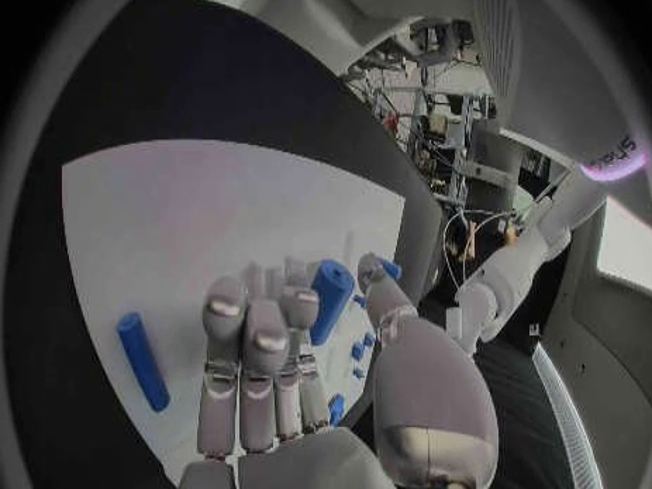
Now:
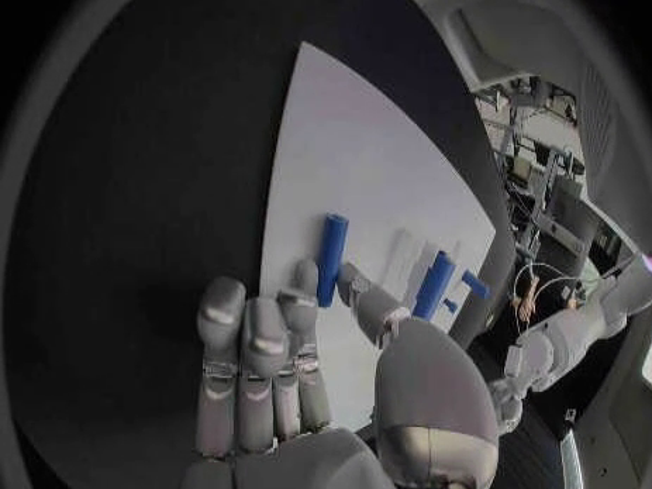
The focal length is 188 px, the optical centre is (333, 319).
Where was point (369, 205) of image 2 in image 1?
[193, 267]
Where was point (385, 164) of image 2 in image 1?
[195, 213]
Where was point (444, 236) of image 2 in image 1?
[323, 238]
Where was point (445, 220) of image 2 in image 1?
[318, 221]
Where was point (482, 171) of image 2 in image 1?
[363, 142]
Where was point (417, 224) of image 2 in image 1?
[273, 248]
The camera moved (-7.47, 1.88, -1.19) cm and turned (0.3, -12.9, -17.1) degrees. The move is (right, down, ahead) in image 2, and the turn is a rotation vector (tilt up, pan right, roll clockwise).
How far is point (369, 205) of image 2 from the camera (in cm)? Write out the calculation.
Match in image 1: (193, 267)
Lens distortion: too large to triangulate
Estimated depth ≈ 11.9 cm
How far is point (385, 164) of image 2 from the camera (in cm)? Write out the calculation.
Match in image 1: (195, 213)
Lens distortion: too large to triangulate
Estimated depth ≈ 10.7 cm
